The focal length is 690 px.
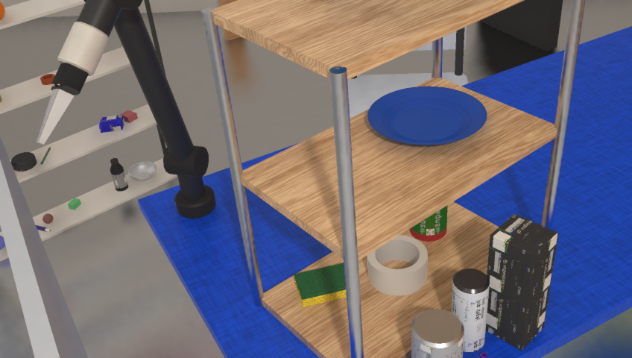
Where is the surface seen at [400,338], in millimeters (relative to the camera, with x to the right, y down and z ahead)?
(133, 251, 1087)

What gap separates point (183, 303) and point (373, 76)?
3.435 feet

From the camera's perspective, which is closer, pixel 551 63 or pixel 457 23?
pixel 457 23

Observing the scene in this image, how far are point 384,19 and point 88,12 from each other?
43.2 centimetres

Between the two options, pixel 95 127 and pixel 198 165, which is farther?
pixel 95 127

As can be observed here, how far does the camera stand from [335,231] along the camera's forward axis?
0.91m

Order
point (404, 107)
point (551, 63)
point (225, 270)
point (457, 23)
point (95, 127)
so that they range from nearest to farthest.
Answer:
1. point (457, 23)
2. point (404, 107)
3. point (225, 270)
4. point (551, 63)
5. point (95, 127)

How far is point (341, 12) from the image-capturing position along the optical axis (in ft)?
2.81

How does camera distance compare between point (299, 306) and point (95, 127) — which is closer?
point (299, 306)

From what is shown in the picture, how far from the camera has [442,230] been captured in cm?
126.8

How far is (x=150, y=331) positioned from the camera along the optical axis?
2197 mm

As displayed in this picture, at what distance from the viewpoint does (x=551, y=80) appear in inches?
70.02

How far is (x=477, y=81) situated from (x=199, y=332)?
3.750 feet

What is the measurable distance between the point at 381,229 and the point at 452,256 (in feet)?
1.21

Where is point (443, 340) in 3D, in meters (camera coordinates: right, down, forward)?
(0.177, 0.223, 0.955)

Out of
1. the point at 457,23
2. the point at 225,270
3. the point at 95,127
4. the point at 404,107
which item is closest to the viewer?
the point at 457,23

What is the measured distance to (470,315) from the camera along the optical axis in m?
1.02

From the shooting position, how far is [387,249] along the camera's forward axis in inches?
47.99

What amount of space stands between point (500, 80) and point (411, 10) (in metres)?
1.03

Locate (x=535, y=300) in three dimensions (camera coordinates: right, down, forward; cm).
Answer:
(32.6, 18.0, 102.6)

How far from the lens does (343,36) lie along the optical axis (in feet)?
2.60

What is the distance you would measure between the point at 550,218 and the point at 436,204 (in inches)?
12.83

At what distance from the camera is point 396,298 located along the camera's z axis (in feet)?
3.80
